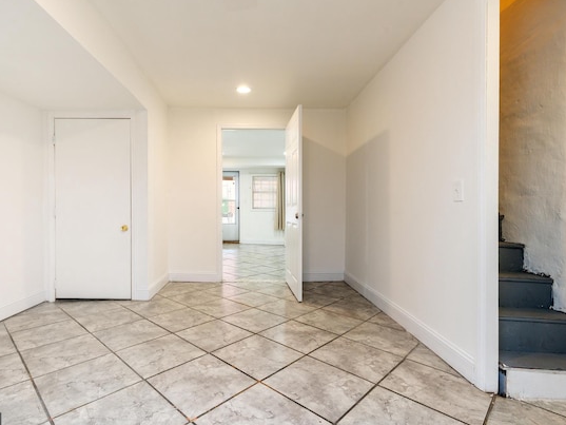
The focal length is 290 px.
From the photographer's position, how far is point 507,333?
186 cm

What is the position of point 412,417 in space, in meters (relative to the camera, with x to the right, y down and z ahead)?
(0.62, 0.99, 1.43)

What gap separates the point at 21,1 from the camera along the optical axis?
1389 mm

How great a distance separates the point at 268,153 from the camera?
707 centimetres

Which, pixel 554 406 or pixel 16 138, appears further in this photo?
pixel 16 138

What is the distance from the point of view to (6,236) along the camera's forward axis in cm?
254

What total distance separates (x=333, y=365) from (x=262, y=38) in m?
2.57

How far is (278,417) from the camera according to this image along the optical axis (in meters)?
1.39

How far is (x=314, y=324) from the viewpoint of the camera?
2.59 meters

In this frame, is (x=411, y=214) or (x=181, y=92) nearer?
(x=411, y=214)

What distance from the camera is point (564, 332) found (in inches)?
72.3

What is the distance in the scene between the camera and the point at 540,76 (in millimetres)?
2205

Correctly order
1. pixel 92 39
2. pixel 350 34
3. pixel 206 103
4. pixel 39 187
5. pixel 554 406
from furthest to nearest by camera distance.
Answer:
pixel 206 103, pixel 39 187, pixel 350 34, pixel 92 39, pixel 554 406

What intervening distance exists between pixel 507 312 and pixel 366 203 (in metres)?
1.71

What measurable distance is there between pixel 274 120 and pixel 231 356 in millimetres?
3182

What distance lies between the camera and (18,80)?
2.25m

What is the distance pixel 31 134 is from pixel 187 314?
2495 millimetres

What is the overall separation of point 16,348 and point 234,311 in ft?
5.59

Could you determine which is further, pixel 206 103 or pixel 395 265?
pixel 206 103

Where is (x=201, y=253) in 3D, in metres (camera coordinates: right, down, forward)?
(-1.17, 0.58, 3.99)

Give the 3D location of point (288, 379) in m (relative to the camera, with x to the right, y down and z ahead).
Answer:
(0.02, 0.99, 1.71)

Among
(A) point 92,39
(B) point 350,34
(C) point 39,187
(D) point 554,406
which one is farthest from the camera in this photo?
(C) point 39,187

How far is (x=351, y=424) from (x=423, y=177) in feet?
5.72
